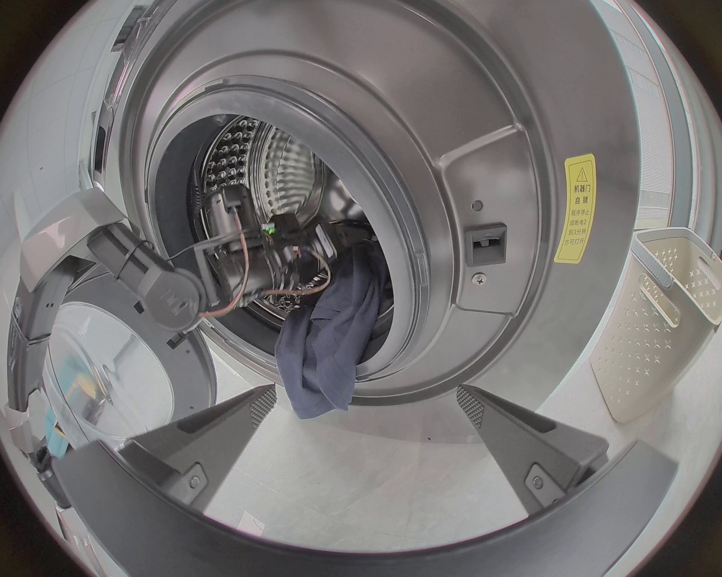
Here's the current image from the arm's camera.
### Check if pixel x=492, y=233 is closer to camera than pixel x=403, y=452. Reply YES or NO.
YES

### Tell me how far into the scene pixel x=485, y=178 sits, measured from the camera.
Approx. 7.0 cm

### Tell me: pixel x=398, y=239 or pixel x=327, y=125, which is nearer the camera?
Pixel x=327, y=125

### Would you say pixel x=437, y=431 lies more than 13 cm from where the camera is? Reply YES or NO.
YES

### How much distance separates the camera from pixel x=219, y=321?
Approx. 25.9 cm

